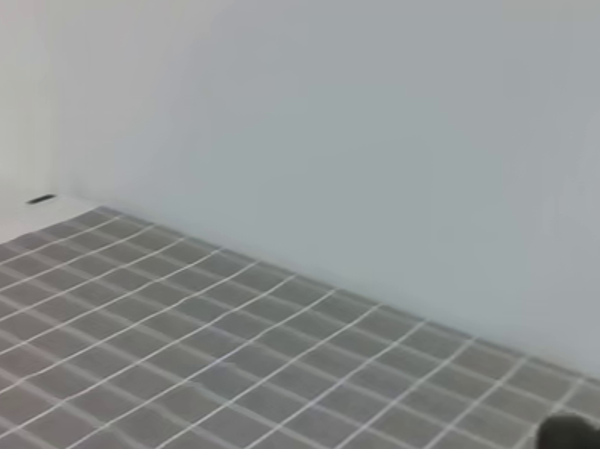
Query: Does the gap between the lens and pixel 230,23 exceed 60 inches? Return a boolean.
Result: false
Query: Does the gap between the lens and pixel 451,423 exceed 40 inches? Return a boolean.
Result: false
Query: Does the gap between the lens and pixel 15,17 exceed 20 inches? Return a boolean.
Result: true
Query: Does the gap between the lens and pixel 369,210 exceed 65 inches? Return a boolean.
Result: false
